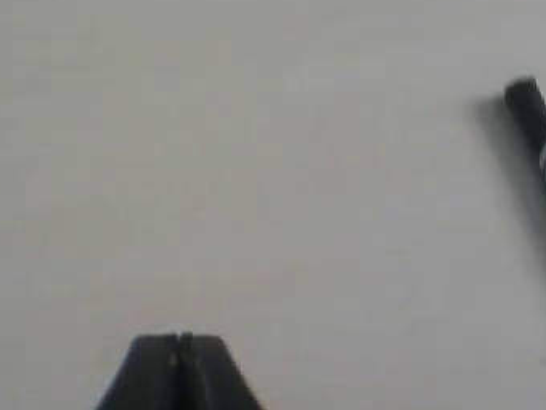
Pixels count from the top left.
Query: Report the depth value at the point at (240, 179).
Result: Looks like 41.3 cm.
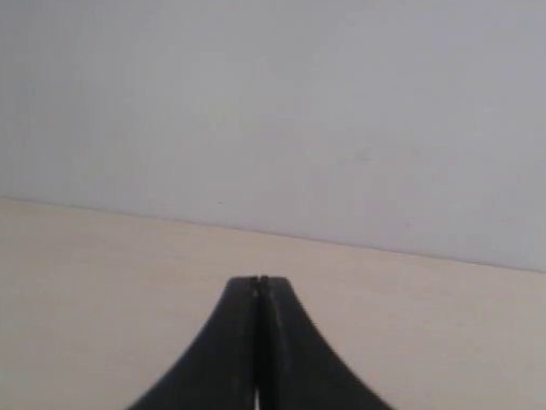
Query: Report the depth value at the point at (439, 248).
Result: Looks like 68.3 cm.
